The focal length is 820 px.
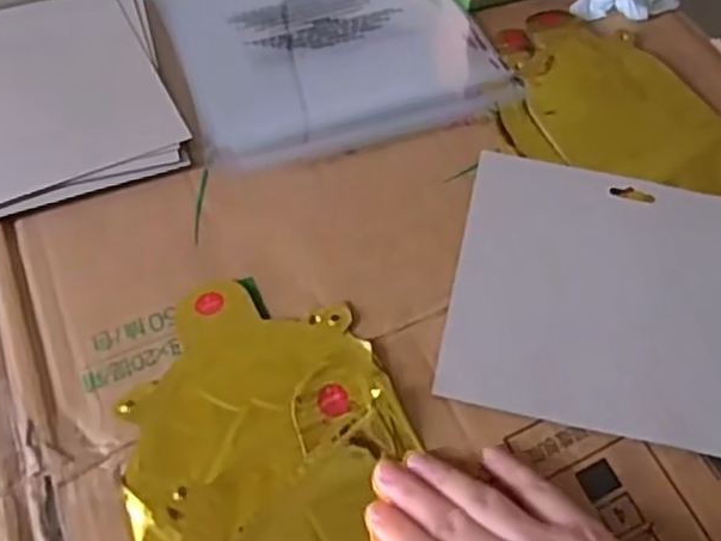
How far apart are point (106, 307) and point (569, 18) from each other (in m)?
0.377

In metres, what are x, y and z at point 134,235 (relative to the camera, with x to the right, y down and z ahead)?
(-0.129, -0.023, 0.485)

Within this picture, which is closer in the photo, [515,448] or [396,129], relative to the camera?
[515,448]

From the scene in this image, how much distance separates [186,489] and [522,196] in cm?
24.7

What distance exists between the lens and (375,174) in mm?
517

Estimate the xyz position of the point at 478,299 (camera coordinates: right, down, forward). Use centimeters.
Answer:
(6.7, 1.4, 46.3)

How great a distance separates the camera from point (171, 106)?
52.8cm

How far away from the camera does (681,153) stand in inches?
20.99

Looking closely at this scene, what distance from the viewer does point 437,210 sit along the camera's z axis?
0.499m

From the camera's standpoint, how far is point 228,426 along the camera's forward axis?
0.423 metres

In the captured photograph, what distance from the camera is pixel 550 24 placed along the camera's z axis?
1.894 ft

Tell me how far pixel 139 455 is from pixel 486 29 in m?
0.376

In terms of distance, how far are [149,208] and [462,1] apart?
0.278 meters

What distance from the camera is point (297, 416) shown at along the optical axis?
418 millimetres

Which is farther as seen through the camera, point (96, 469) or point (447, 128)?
point (447, 128)

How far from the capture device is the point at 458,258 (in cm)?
47.5

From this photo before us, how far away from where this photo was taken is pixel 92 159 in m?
0.506

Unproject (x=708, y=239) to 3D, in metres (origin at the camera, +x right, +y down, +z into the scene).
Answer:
(0.208, -0.019, 0.476)

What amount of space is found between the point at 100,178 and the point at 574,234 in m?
0.286

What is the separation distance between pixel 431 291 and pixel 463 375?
5.1cm

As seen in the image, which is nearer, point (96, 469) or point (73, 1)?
point (96, 469)
